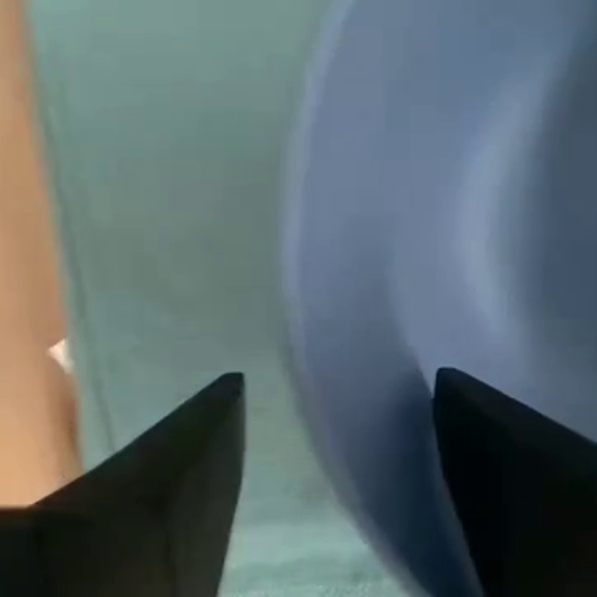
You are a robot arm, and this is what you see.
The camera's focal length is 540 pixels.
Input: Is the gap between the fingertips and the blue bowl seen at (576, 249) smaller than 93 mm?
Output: yes
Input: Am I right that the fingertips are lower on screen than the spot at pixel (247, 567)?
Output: no
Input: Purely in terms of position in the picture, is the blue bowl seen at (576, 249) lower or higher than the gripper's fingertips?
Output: higher
